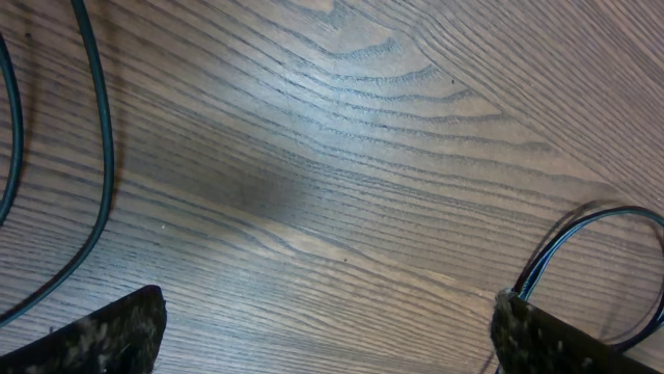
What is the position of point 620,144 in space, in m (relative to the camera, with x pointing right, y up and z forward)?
(0.233, 0.035, 0.270)

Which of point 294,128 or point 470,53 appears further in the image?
point 470,53

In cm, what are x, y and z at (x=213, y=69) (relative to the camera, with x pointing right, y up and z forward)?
(-5.9, 5.9, 16.6)

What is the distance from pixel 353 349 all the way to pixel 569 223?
8.01 inches

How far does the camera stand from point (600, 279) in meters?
0.310

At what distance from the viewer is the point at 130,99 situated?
0.159m

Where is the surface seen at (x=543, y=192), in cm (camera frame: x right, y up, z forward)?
(16.1, -0.4, 25.7)

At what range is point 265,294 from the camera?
0.209 metres

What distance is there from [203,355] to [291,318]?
5.7 centimetres

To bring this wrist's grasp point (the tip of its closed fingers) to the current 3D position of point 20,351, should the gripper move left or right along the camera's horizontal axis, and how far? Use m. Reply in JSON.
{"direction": "left", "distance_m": 0.054}

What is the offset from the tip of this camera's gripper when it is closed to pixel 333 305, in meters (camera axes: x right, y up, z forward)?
(0.001, -0.046, 0.131)

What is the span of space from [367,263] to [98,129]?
16.9cm

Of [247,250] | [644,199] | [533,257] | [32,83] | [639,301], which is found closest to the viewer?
[32,83]

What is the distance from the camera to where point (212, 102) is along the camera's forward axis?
0.170 meters

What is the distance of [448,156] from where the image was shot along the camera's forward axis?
0.222 meters

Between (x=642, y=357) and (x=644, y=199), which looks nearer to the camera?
(x=644, y=199)

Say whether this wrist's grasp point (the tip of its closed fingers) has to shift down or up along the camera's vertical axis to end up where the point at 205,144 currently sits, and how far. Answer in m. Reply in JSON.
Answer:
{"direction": "up", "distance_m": 0.056}

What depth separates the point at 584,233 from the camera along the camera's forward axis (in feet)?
0.936

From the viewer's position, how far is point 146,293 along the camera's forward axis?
0.086 meters

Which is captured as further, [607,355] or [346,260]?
[346,260]

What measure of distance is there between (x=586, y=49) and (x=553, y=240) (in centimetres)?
14.6

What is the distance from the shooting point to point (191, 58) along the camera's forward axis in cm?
16.2

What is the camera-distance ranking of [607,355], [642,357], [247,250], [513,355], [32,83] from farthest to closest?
[642,357] → [247,250] → [32,83] → [513,355] → [607,355]

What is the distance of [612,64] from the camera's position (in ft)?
0.802

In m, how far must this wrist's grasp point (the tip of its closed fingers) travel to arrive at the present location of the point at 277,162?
0.109

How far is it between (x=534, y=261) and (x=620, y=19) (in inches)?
7.36

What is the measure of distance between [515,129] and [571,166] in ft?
0.223
